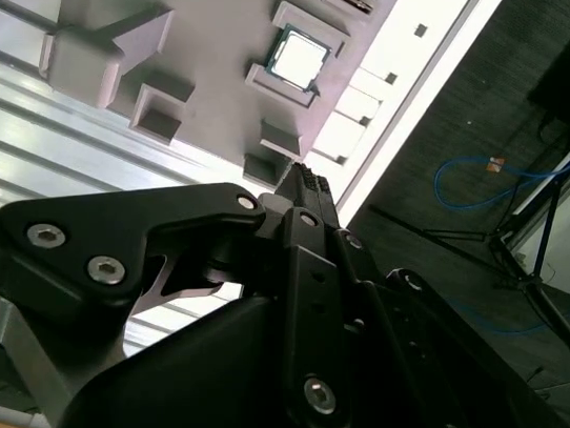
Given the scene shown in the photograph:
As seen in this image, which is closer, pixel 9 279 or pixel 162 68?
pixel 9 279

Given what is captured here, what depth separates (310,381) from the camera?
0.219 ft

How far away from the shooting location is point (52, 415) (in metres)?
0.066

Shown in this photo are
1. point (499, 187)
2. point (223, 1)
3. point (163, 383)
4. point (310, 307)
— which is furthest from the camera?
point (499, 187)

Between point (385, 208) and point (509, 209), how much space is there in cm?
41.0

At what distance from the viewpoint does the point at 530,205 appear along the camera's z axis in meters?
1.158

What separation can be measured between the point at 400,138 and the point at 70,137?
0.288 m

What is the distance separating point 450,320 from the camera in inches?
4.42

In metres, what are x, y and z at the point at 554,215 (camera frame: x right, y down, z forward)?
(0.801, 0.003, 1.246)

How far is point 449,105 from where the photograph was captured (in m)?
1.208

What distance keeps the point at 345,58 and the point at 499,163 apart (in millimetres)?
1161

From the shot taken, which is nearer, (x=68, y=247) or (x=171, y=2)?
(x=68, y=247)

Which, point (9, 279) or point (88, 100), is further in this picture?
point (88, 100)

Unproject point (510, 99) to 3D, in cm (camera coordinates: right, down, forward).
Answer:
(64.3, -32.7, 119.8)

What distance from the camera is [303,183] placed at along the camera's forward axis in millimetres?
163

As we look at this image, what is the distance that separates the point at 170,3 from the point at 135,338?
0.370 m

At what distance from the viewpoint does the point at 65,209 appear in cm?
8.2

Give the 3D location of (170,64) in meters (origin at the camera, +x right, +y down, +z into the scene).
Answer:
(-0.089, -0.116, 0.322)

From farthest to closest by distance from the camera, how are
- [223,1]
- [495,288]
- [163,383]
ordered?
[495,288], [223,1], [163,383]

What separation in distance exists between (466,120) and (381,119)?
39.55 inches

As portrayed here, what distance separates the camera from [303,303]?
8.4 centimetres

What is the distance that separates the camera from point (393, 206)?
1.388m

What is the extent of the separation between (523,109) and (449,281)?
648mm
